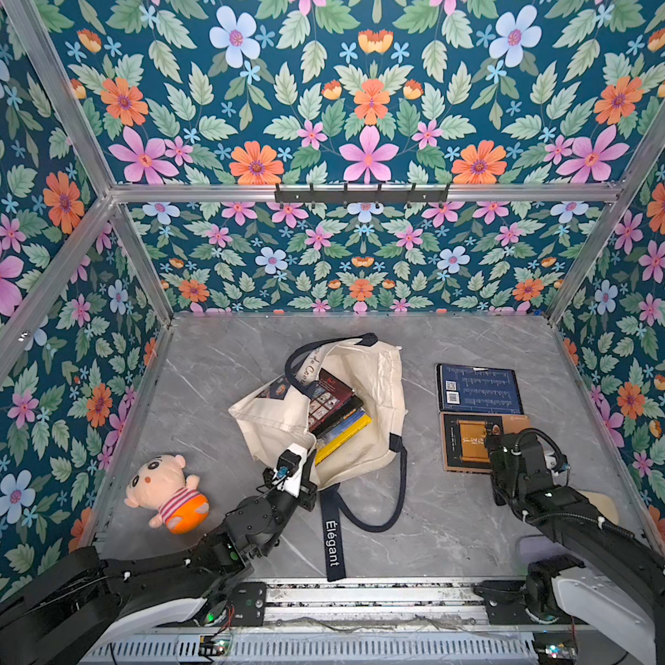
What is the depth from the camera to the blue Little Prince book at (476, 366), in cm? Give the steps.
Actual span ≈ 20.4 cm
Opposite edges: (438, 363), (515, 369)
Apparent span = √((515 − 438)² + (369 − 363)²) = 77 px
Focal length ≈ 410 px
Depth = focal length × actual span / apparent span = 410 × 20.4 / 77 = 108.6 cm
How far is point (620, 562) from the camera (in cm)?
50.4
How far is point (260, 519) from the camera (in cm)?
60.6
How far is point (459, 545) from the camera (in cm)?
82.4
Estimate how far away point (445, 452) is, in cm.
94.1
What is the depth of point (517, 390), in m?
1.037
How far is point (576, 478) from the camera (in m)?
0.912
